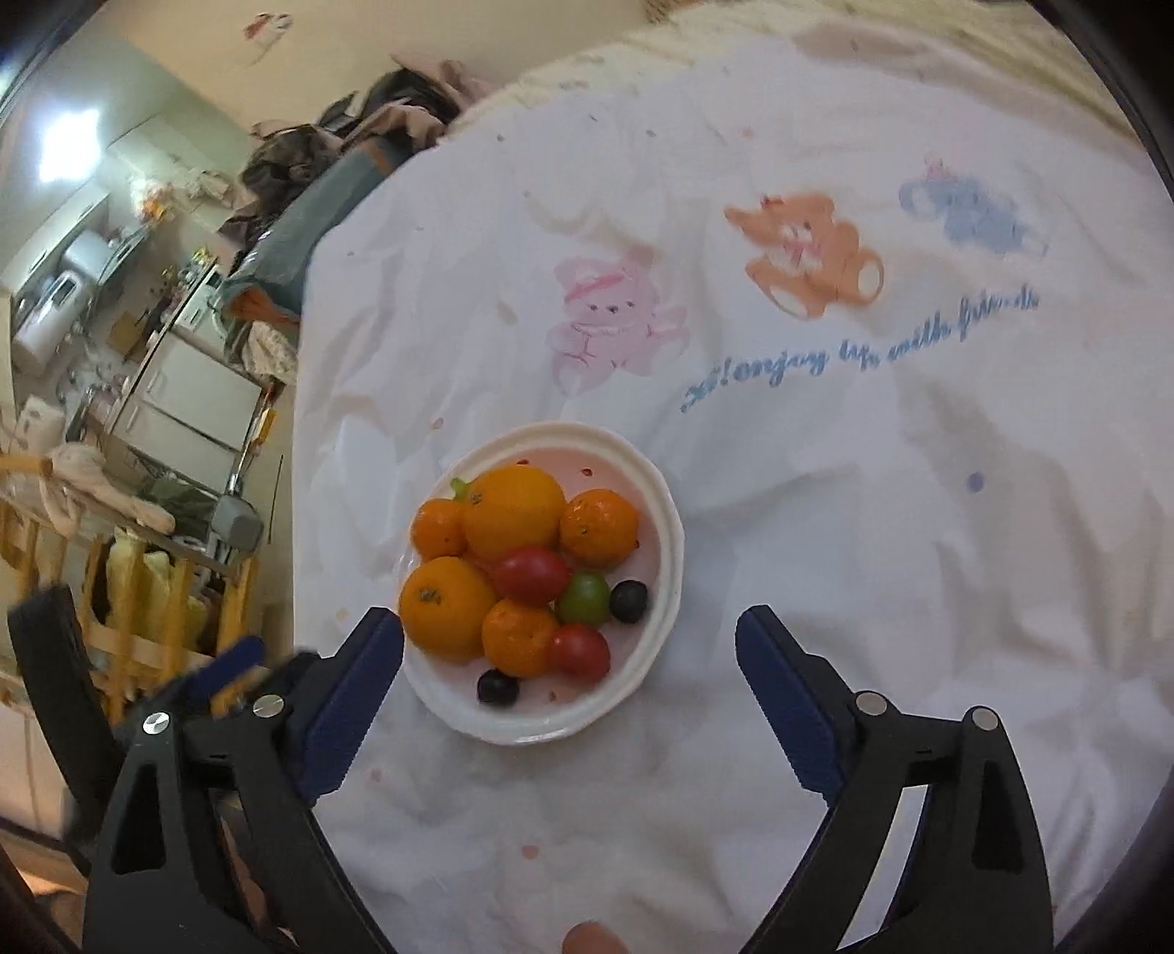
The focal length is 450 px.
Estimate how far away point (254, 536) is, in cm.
155.4
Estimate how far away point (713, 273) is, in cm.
28.0
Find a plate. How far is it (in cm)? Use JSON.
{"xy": [580, 455], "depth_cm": 28.3}
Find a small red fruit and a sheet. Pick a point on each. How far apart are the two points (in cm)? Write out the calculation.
Small red fruit: pixel (580, 654), depth ≈ 21.4 cm
Sheet: pixel (870, 289), depth ≈ 22.4 cm
Offset in the image plane ≈ 28.3 cm
Depth offset = 22.4 − 21.4 = 1.0 cm
Total distance = √(offset in the image plane² + depth offset²) = √(28.3² + 1.0²) = 28.3 cm
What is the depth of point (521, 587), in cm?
23.1
